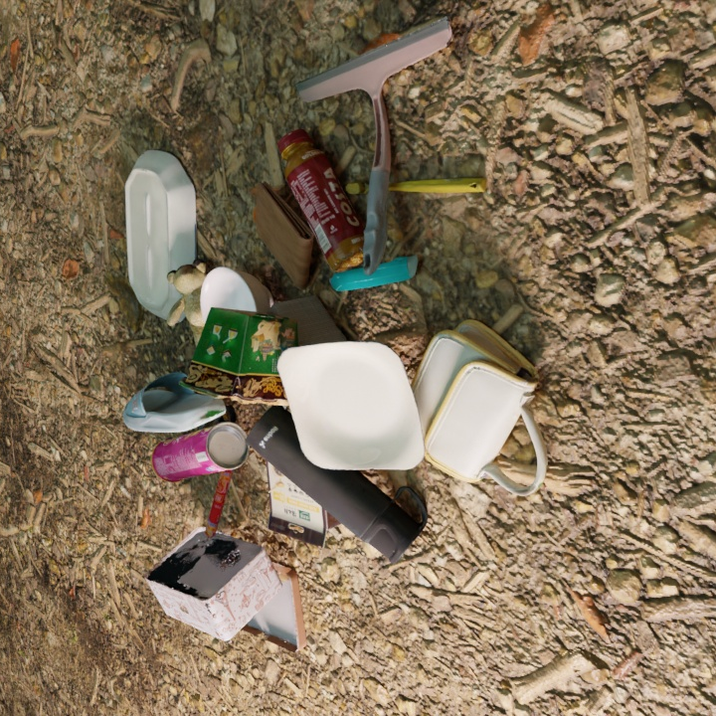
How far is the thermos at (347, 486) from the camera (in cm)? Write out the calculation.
Opposite edges: (257, 421), (416, 538)
Physical size across the line of sight ≈ 25.0 cm
Size in the image = √((416 − 257)² + (538 − 421)²) = 197 px
Focal length ≈ 910 px
Distance from the camera = focal length × physical size / size in the image = 910 × 25.0 / 197 = 115.5 cm
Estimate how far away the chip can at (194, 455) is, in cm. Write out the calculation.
Opposite edges: (153, 462), (246, 442)
Physical size across the line of sight ≈ 14.5 cm
Size in the image = √((246 − 153)² + (462 − 442)²) = 95 px
Distance from the camera = focal length × physical size / size in the image = 910 × 14.5 / 95 = 138.9 cm
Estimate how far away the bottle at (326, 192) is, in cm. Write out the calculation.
Opposite edges: (289, 133), (357, 266)
Physical size across the line of sight ≈ 18.0 cm
Size in the image = √((357 − 289)² + (266 − 133)²) = 149 px
Distance from the camera = focal length × physical size / size in the image = 910 × 18.0 / 149 = 109.9 cm
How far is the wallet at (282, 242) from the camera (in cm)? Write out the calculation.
Opposite edges: (251, 192), (310, 274)
Physical size across the line of sight ≈ 13.0 cm
Size in the image = √((310 − 251)² + (274 − 192)²) = 101 px
Distance from the camera = focal length × physical size / size in the image = 910 × 13.0 / 101 = 117.1 cm
